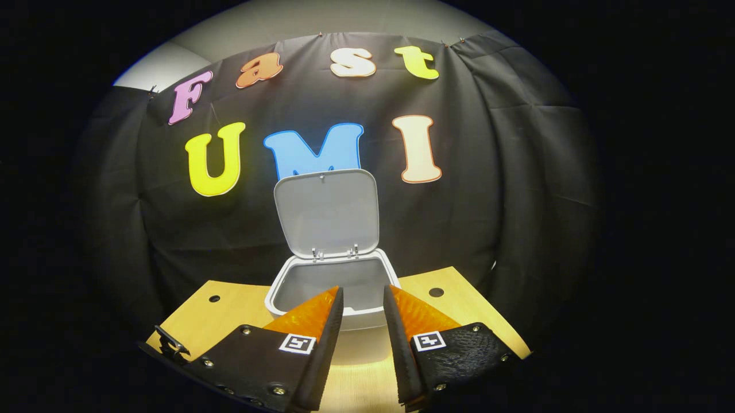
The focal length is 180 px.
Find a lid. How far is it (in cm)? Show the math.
Location: (325, 199)
Edge pixels: (279, 218), (378, 209)
Span in pixels = √((378 − 279)² + (218 − 209)²) = 99 px
Real span ≈ 19.5 cm
Distance from the camera = focal length × real span / span in pixels = 180 × 19.5 / 99 = 35.5 cm
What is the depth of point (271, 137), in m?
0.542
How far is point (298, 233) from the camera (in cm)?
35.9
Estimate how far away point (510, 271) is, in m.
0.609
